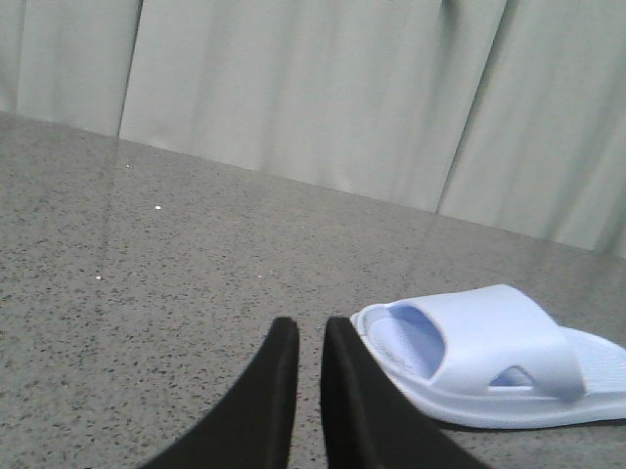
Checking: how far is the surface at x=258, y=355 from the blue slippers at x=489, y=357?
22.5 cm
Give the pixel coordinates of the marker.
not in the image
